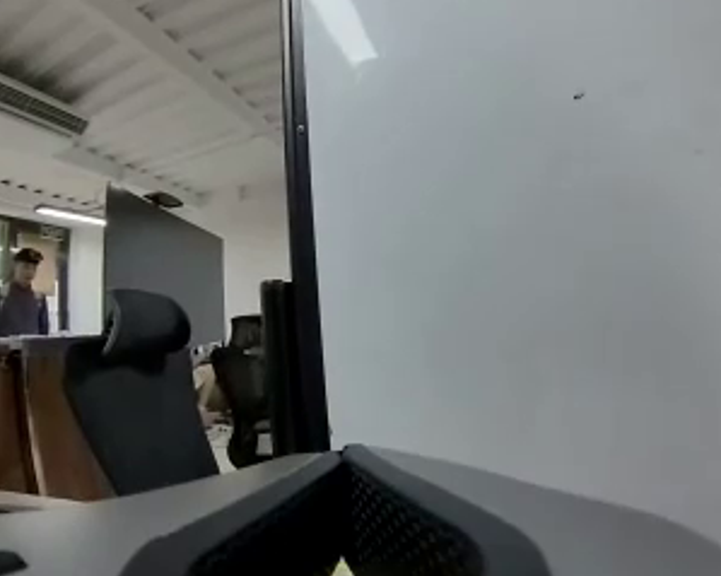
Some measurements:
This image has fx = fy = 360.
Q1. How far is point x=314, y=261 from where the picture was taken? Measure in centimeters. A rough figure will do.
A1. 25 centimeters.

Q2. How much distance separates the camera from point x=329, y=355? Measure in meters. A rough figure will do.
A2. 0.24 meters.

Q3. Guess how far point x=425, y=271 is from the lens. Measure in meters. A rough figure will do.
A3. 0.23 meters.

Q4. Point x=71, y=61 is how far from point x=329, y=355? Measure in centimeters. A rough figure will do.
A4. 317 centimeters.

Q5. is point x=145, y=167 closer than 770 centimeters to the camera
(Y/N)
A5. Y.

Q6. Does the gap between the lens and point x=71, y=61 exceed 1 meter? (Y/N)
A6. Y.

